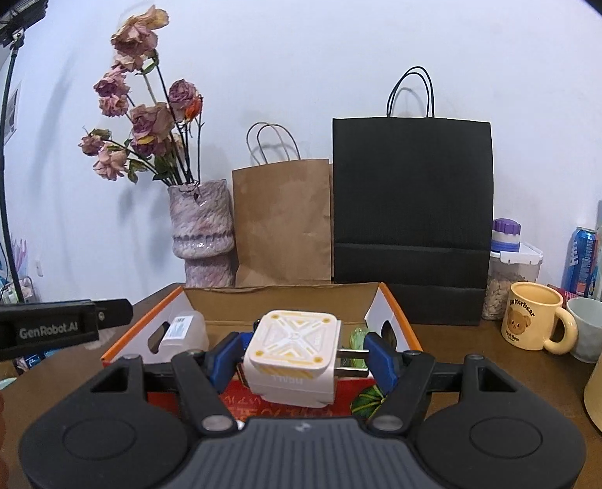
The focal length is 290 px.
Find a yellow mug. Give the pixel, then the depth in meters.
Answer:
(535, 320), 0.299 meters

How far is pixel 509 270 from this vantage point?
37.9 cm

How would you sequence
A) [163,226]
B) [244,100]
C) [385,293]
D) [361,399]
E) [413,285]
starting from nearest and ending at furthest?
[361,399] → [385,293] → [413,285] → [244,100] → [163,226]

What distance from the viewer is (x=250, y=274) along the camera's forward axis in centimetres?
58.0

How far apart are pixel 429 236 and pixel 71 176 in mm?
1174

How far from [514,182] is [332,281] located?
411 millimetres

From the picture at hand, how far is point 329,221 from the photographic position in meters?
0.509

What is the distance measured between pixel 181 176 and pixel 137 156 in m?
0.111

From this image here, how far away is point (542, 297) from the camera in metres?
0.339

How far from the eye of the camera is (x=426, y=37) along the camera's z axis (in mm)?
424

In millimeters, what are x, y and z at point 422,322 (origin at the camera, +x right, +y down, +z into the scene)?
(201, 125, 434)

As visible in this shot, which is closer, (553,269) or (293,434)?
(293,434)

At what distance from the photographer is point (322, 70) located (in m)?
0.506

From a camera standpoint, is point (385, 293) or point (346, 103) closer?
point (385, 293)

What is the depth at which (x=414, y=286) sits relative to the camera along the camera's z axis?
0.431m

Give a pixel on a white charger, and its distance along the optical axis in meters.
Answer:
(291, 352), 0.114 meters

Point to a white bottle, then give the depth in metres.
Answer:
[182,331], 0.316 metres

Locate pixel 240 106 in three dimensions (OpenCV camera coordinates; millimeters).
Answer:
(-131, -303, 574)

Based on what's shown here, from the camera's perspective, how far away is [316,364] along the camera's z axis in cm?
10.8

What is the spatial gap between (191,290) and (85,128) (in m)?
0.812
